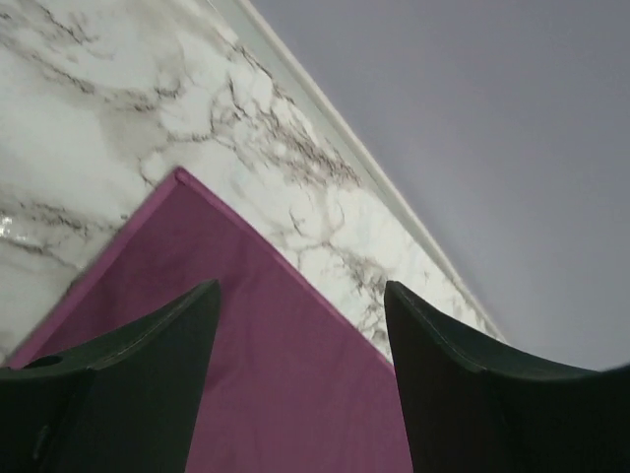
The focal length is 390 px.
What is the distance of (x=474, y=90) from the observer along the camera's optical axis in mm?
282

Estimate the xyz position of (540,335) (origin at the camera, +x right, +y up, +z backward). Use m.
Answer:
(0.364, -0.154, -0.623)

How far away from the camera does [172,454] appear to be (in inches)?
3.99

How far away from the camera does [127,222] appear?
24.2cm

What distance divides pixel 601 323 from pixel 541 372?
0.558 m

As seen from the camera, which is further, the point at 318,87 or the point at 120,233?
the point at 318,87

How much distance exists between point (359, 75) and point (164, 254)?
0.689 ft

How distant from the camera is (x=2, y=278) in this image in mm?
201

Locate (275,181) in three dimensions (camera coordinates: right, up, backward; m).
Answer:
(-0.035, 0.049, -0.319)

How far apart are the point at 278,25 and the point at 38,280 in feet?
0.821

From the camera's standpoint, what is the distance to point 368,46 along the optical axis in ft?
0.953

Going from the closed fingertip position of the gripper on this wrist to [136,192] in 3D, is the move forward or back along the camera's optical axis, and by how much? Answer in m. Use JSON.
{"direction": "forward", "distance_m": 0.095}

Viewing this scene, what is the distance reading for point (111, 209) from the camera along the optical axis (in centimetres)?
23.6

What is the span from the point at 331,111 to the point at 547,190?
206 millimetres

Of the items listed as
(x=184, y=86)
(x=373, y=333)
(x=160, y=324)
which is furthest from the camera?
(x=373, y=333)

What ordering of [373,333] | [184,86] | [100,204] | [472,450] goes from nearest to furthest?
[472,450] → [100,204] → [184,86] → [373,333]

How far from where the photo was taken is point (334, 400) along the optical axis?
0.386 m

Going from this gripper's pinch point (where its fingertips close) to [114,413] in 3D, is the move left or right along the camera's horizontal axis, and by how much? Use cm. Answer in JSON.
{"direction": "left", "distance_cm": 3.2}

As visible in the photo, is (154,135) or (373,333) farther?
(373,333)

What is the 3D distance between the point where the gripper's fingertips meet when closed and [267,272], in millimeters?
174

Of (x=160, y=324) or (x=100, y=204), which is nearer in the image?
(x=160, y=324)

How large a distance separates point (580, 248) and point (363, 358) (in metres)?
0.248

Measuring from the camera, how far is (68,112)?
21.7 centimetres

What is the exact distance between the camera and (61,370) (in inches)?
2.55

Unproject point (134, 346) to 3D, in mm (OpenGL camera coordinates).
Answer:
(-40, -23, -83)

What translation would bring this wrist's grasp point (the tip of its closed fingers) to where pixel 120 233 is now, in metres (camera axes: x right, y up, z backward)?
(-0.117, 0.024, -0.091)

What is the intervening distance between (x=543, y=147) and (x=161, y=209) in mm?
288
